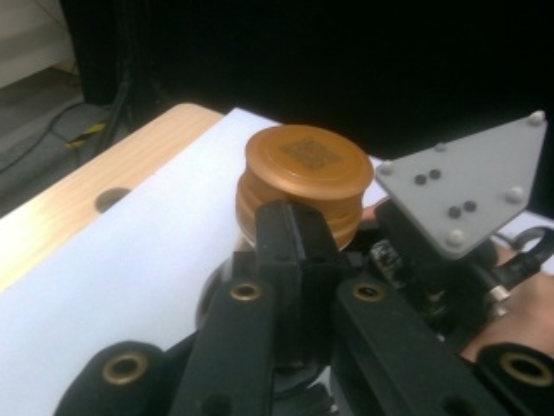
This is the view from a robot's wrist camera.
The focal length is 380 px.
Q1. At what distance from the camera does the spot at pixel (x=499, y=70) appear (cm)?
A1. 73.9 centimeters

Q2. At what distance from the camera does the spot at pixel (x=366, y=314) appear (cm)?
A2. 6.8 centimeters

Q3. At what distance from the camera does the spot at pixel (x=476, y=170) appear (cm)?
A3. 15.9 centimeters

